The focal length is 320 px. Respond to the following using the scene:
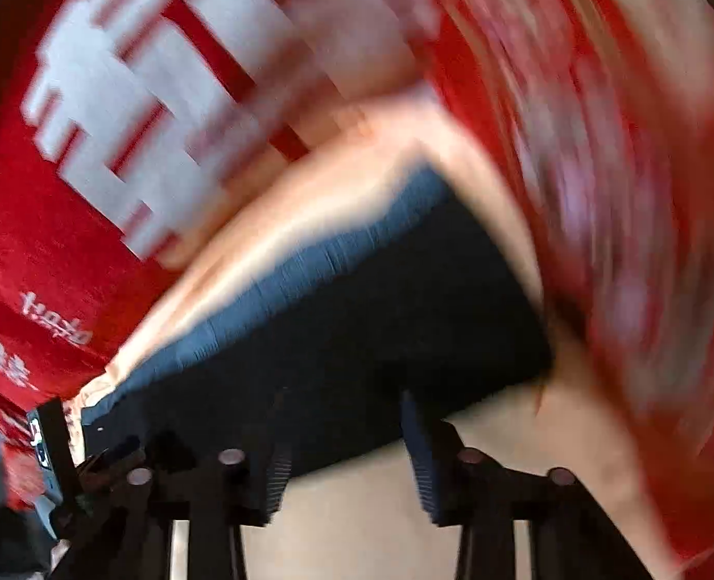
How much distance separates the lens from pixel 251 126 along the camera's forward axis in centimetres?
21.5

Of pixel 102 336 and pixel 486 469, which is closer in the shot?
pixel 486 469

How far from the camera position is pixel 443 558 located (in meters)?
0.158

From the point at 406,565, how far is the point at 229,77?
38.0cm

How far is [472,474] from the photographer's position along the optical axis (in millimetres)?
68

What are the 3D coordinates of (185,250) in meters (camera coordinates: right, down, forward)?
(-0.170, -0.042, 0.283)

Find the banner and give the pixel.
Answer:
[22,232]

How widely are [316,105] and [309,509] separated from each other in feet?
1.079

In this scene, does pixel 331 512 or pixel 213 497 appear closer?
pixel 213 497

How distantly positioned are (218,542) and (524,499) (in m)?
0.072

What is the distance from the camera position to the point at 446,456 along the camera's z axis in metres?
0.077

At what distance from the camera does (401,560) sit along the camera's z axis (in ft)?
0.562

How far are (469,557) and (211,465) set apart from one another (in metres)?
0.069

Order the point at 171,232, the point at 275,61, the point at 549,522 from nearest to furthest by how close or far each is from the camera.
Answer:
1. the point at 549,522
2. the point at 275,61
3. the point at 171,232

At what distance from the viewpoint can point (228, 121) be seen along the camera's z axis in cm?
20.5

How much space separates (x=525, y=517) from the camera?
0.059 meters

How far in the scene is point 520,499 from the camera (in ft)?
0.191

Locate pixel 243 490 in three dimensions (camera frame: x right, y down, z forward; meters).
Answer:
(-0.030, 0.052, 0.067)
